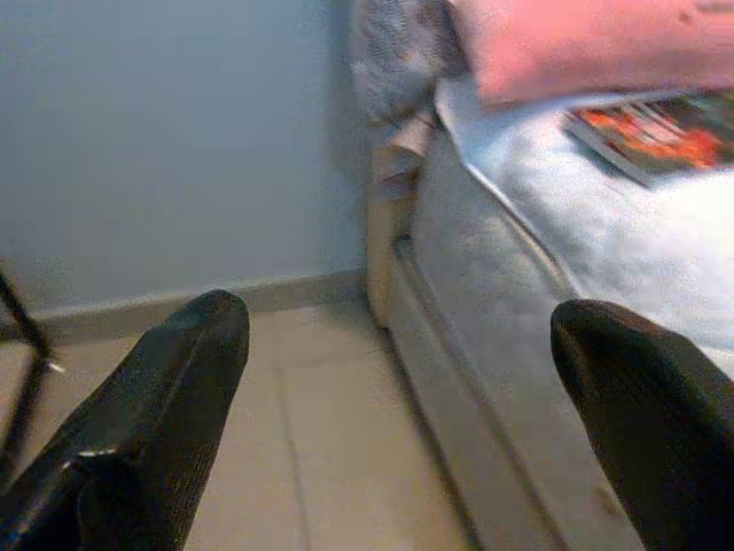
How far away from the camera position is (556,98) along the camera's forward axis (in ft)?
1.723

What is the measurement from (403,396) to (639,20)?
707 mm

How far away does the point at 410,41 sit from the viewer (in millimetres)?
621

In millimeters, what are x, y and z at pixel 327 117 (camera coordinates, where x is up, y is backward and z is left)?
(279, -836, 70)

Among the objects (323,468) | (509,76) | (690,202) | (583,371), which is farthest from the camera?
(323,468)

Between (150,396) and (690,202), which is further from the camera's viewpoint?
(690,202)

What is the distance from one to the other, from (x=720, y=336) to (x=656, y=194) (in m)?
0.151

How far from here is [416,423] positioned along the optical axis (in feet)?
2.881

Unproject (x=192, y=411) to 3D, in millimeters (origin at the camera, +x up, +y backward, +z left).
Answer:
(-21, -70, 26)

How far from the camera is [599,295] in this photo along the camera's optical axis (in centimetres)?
39.1

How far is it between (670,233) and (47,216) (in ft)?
3.217

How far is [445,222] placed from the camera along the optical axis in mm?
671

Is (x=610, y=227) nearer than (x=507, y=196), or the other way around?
(x=610, y=227)

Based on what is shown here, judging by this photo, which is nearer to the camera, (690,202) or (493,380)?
(690,202)

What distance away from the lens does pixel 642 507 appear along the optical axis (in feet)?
0.242

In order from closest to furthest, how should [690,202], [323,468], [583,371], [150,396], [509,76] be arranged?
[150,396], [583,371], [690,202], [509,76], [323,468]

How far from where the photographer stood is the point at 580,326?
0.294 ft

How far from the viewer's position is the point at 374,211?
87.0 centimetres

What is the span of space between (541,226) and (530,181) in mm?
58

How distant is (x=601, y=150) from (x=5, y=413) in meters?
1.010

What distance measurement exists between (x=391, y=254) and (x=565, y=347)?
2.581 ft

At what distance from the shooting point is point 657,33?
0.519m

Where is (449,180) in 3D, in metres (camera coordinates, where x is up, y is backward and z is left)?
(0.127, -0.644, -0.116)
